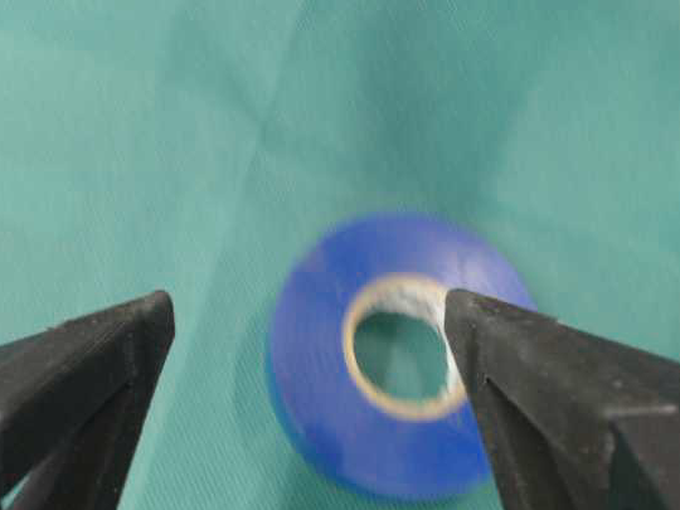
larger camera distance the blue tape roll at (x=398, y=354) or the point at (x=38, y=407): blue tape roll at (x=398, y=354)
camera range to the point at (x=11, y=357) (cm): 10.2
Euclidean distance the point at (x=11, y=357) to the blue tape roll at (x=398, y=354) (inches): 5.5
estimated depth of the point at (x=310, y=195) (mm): 243
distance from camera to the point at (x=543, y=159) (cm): 26.3
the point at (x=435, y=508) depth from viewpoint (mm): 215
